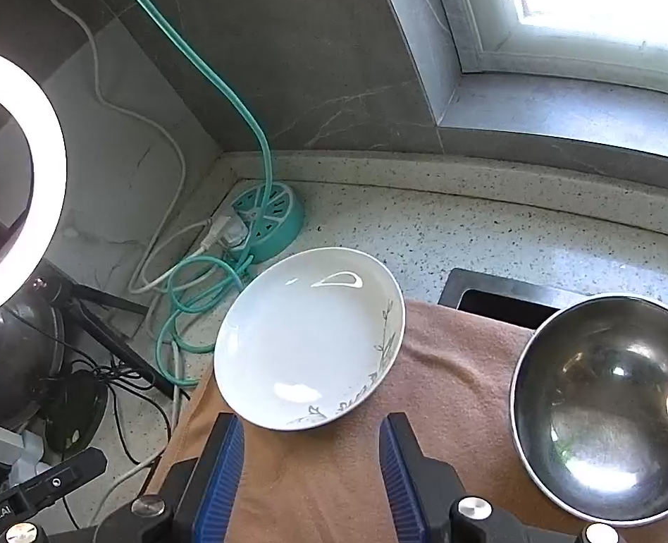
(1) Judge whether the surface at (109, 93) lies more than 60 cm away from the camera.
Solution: no
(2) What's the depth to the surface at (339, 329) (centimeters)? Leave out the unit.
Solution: 38.7
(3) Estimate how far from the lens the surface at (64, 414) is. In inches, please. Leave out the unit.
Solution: 19.9
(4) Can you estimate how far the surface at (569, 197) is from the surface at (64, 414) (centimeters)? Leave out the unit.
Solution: 68.3
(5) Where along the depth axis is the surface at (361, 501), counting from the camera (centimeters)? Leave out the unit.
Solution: 28.9
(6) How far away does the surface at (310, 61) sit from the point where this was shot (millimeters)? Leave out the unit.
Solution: 420
